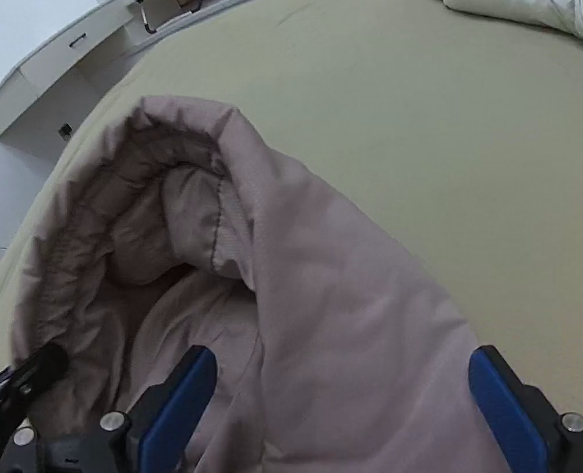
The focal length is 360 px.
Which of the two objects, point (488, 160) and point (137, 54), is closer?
point (488, 160)

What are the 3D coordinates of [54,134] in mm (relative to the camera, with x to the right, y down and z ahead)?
(-1514, -642, 1810)

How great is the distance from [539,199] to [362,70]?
27.5 centimetres

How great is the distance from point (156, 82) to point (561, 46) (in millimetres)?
770

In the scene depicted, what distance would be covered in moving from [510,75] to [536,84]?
3.2 cm

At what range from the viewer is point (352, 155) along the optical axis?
0.992 feet

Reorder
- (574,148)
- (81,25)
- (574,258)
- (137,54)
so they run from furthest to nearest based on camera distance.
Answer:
(137,54)
(81,25)
(574,148)
(574,258)

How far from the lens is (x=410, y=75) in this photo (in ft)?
1.16

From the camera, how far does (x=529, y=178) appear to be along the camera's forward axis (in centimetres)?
21.7

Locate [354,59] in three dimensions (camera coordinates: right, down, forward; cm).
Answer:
(7.6, -23.5, 42.5)

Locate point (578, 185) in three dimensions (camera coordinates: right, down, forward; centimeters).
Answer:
(20.7, -4.0, 19.5)

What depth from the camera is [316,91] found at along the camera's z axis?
0.40 meters

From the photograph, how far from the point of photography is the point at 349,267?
14.4 centimetres

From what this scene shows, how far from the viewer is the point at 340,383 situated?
0.423 ft

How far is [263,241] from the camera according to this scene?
0.475 ft

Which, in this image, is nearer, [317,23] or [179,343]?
[179,343]

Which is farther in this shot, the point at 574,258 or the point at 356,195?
the point at 356,195

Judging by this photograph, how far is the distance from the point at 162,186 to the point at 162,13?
2504 millimetres

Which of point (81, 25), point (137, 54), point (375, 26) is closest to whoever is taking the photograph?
point (375, 26)

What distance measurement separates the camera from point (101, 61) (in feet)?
6.07

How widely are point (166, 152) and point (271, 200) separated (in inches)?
3.19

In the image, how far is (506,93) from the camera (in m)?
0.28

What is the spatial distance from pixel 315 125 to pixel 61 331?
0.29 metres
